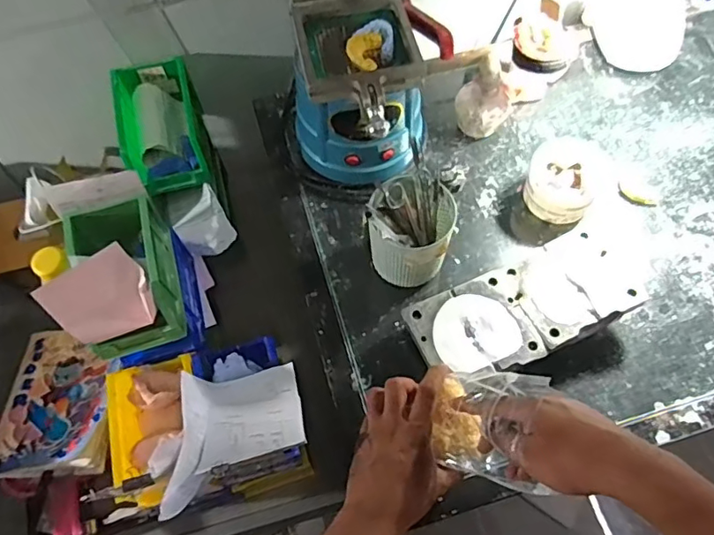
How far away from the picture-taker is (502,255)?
681mm

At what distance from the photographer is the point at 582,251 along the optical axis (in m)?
0.627

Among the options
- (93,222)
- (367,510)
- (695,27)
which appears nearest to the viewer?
(367,510)

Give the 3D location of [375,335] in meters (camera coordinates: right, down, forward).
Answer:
(0.023, 0.082, 0.641)

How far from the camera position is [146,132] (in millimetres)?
746

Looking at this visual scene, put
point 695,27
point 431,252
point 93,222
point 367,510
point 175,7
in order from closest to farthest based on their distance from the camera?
point 367,510 < point 431,252 < point 93,222 < point 175,7 < point 695,27

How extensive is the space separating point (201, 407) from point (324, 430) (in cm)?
25.2

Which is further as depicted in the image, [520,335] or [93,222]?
[93,222]

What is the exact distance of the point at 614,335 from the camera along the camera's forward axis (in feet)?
2.067

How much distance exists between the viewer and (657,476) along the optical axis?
34.6cm

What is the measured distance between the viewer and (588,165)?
0.726m

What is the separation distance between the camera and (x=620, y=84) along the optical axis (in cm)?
81.1

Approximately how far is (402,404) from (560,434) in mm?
166

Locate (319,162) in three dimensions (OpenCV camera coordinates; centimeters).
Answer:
(-5.0, -13.9, 72.3)

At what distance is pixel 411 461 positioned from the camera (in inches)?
18.83

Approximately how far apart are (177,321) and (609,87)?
27.48 inches

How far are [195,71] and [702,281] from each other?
79.5cm

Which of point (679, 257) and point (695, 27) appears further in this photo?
point (695, 27)

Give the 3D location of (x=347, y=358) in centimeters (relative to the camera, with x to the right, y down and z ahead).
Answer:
(-1.1, 10.9, 63.3)

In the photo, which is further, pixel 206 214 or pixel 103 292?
pixel 206 214

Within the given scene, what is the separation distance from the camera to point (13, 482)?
2.262 ft

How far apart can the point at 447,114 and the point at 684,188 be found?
0.336 m

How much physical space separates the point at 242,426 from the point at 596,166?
22.19 inches
